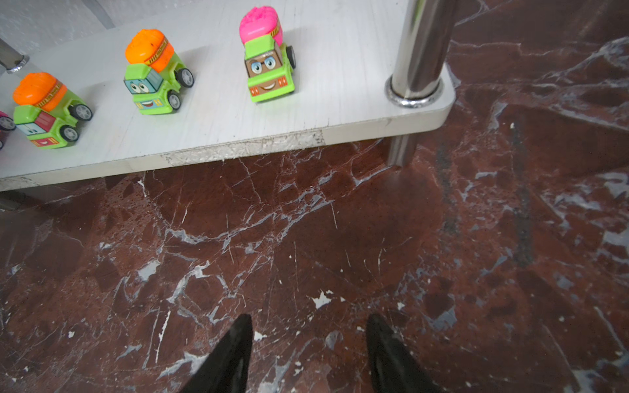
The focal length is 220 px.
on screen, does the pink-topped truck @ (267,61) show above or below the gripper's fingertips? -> The pink-topped truck @ (267,61) appears above the gripper's fingertips in the image.
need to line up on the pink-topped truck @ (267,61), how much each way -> Slide 2.1 centimeters to the left and 9.6 centimeters up.
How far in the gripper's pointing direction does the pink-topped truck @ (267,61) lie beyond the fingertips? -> The pink-topped truck @ (267,61) is 8.9 centimeters ahead.
